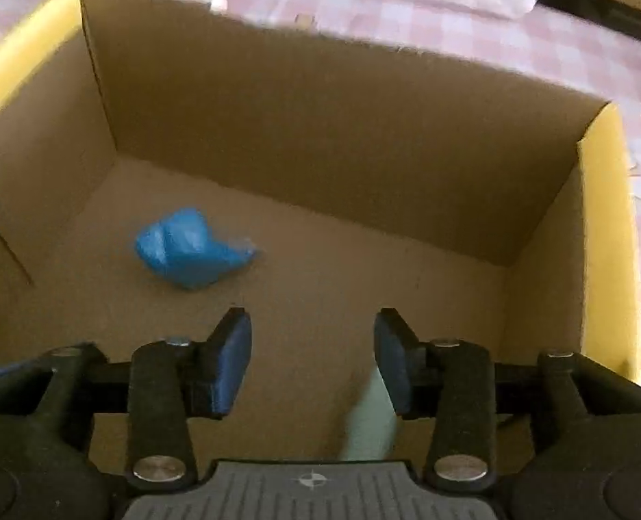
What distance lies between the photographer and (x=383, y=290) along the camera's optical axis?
25.7 cm

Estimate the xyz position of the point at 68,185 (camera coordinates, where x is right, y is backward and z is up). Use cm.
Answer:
(-13.4, -24.6, 3.7)

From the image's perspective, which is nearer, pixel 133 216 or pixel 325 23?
pixel 133 216

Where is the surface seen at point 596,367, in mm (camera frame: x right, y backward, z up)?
(52, -85, -22)

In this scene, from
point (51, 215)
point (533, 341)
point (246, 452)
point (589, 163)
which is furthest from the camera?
point (51, 215)

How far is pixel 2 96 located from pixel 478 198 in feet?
0.707

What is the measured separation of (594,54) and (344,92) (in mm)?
332

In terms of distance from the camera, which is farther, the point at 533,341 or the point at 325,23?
the point at 325,23

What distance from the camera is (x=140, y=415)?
71mm

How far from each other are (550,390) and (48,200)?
9.48 inches

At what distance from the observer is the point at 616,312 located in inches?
5.07

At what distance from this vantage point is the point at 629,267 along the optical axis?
12.9 cm

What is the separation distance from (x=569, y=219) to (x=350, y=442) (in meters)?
0.131

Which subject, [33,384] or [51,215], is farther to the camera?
[51,215]

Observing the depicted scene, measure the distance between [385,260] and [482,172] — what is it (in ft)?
0.242

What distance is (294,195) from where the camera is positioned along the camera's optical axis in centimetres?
27.0

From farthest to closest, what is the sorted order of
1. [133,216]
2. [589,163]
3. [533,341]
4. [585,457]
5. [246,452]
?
[133,216] > [246,452] > [533,341] > [589,163] > [585,457]

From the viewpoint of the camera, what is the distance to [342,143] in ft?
0.741

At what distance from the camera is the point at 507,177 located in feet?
0.697

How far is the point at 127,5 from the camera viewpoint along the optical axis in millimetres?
190

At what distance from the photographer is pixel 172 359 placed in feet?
0.297

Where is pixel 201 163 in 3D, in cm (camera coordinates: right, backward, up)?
(-6.5, -26.9, 5.2)

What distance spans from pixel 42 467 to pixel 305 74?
179mm
